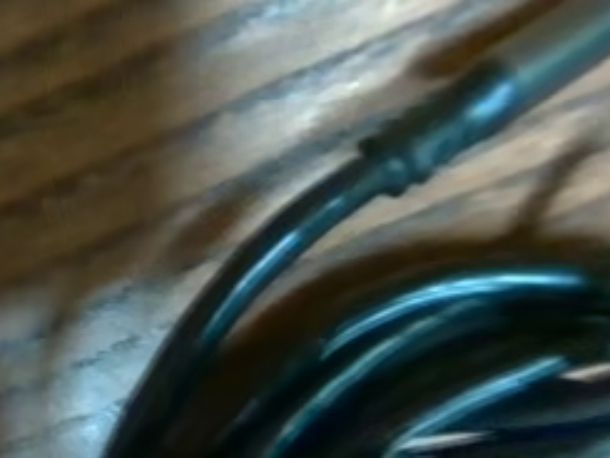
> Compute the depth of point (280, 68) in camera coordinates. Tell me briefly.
About 89 millimeters.
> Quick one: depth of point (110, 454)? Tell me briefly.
Approximately 95 millimeters.
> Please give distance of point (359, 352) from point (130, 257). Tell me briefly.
The distance is about 28 millimeters.
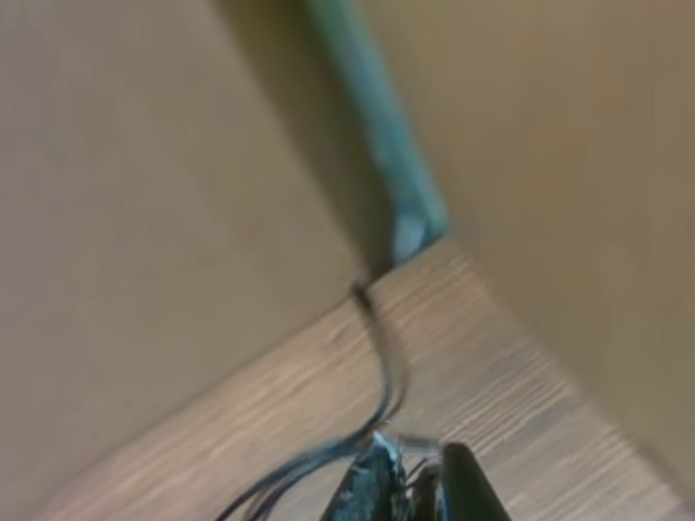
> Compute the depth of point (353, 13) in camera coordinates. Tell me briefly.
About 370 millimeters.
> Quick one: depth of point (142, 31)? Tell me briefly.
Approximately 344 millimeters.
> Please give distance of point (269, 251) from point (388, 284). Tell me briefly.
The distance is about 101 millimeters.
